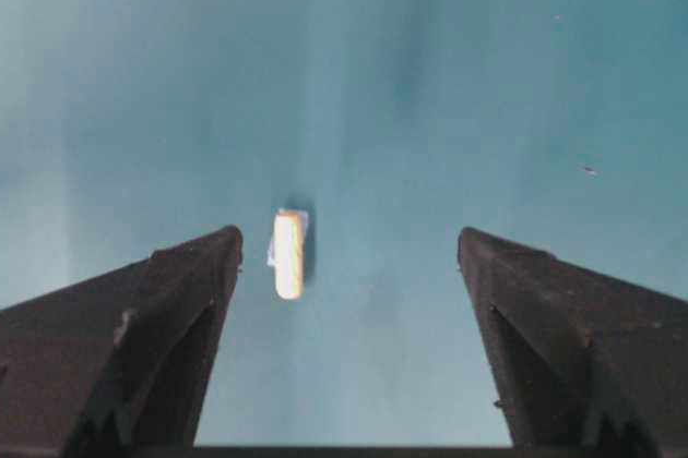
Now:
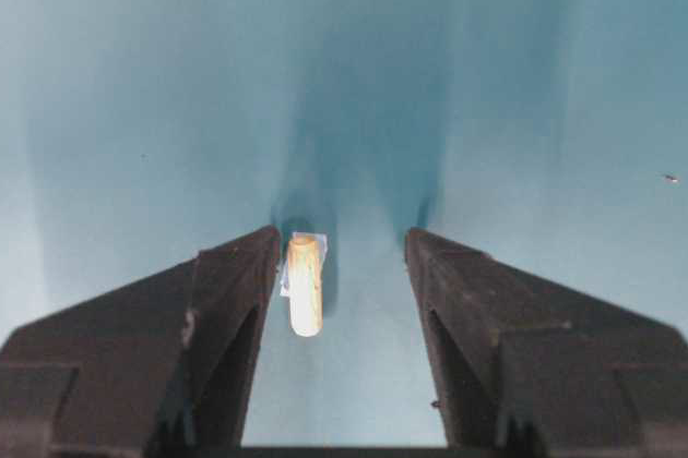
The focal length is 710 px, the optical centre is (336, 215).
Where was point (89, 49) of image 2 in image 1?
[125, 55]
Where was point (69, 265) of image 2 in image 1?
[94, 232]
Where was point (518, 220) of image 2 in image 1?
[462, 205]
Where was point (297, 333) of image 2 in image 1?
[281, 295]
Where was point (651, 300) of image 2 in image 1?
hidden
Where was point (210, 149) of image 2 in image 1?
[216, 138]
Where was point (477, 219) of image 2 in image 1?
[430, 203]
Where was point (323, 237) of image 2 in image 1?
[305, 213]
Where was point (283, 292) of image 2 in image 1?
[269, 261]
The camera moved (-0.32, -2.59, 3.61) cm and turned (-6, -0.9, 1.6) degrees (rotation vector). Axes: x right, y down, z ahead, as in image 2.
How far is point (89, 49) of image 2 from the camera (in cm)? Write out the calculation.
Same point in image 1: (125, 55)
Lens distortion: small
With the camera's turn undone = (125, 55) rotated by (6, 0.9, -1.6) degrees = (126, -18)
Shift in y = -18 − 49 = -67 px
Pixels from centre = -18 − 215 = -233 px
Depth = (focal length × move down − pixels from centre × move ahead) / shift = (710 × (-2.59) − (-233) × 3.61) / (-67) = (-1838.9 − (-841.13)) / (-67) = -997.77 / (-67) = 14.9 cm
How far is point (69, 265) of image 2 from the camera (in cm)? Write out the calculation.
Same point in image 1: (94, 232)
Lens distortion: small
With the camera's turn undone = (94, 232) rotated by (6, 0.9, -1.6) degrees = (105, 164)
Shift in y = 164 − 265 = -101 px
Pixels from centre = 164 − 215 = -51 px
Depth = (focal length × move down − pixels from centre × move ahead) / shift = (710 × (-2.59) − (-51) × 3.61) / (-101) = (-1838.9 − (-184.11)) / (-101) = -1654.79 / (-101) = 16.4 cm
